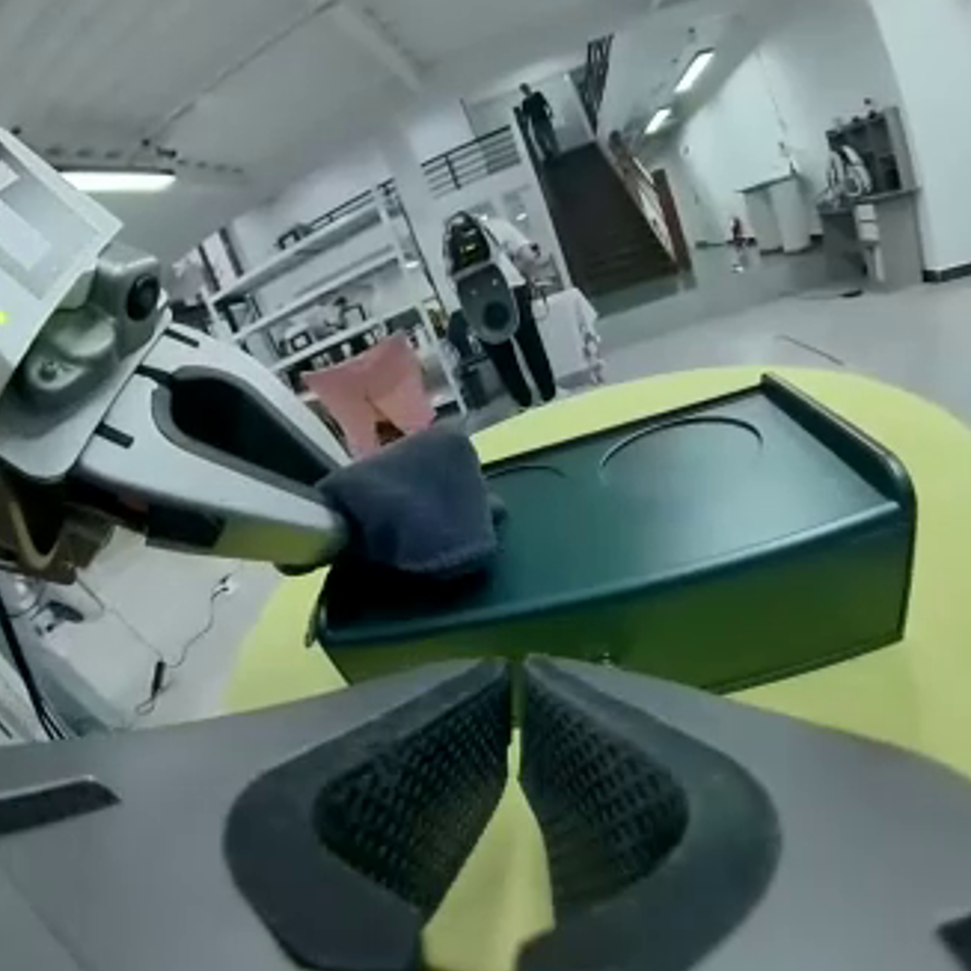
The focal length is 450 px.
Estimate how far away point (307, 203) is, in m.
4.787
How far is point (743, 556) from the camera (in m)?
0.148
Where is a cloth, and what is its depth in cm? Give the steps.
Location: (417, 503)
Edge pixels: (391, 444), (437, 585)
Size in the image = √((437 − 391)² + (585 − 444)²) = 148 px
Actual size ≈ 6.3 cm
Depth = focal length × actual size ÷ size in the image = 450 × 6.3 ÷ 148 = 19.2 cm
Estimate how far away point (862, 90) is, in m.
2.358
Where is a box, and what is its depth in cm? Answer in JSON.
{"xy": [669, 515], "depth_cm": 18.7}
